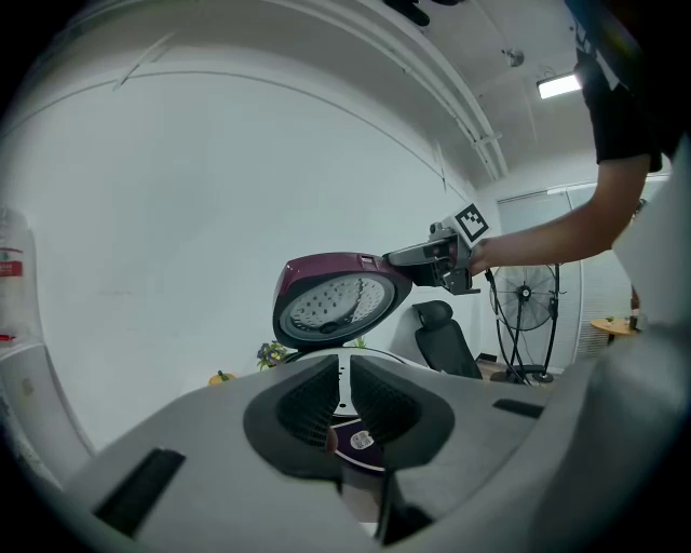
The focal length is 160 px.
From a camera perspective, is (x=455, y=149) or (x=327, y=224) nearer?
(x=327, y=224)

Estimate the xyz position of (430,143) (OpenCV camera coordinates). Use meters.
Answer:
(0.911, -1.420, 1.334)

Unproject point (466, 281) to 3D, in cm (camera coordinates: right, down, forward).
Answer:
(22.2, 1.0, 25.6)

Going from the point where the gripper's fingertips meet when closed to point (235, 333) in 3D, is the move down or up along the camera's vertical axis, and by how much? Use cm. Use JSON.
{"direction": "down", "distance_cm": 14.2}

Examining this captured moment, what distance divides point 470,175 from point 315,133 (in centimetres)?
270.7

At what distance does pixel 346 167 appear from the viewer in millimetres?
747

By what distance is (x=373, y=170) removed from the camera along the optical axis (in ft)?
2.774

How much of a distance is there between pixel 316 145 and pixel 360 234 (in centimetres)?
49.7

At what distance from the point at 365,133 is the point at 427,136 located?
3.477ft

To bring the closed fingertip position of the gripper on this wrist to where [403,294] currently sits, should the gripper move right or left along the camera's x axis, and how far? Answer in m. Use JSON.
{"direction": "right", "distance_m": 0.116}

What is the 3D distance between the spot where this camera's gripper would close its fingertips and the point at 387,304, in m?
0.259

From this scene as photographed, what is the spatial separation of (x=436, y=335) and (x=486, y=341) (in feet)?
5.878

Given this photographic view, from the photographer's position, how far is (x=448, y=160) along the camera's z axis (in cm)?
155.2

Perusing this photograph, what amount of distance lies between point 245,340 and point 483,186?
3.311 metres

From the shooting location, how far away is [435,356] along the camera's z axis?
2.727 ft

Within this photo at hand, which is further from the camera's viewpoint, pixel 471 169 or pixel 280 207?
pixel 471 169

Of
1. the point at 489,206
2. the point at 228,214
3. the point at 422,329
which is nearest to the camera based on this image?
the point at 228,214

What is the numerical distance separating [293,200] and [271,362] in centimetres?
61.5

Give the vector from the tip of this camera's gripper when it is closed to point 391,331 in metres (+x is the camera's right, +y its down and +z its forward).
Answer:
(0.251, 0.252, 0.751)

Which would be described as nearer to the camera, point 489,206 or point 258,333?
point 258,333

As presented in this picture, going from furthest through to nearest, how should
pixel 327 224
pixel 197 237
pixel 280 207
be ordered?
pixel 327 224 > pixel 280 207 > pixel 197 237

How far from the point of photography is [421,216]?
3.541 ft

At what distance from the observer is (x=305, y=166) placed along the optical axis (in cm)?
63.1

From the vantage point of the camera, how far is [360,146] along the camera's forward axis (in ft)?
2.646

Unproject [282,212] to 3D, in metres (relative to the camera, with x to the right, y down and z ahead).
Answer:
(-0.240, -0.246, 0.582)

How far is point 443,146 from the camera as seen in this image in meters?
1.533

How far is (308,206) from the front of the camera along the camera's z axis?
63.8 cm
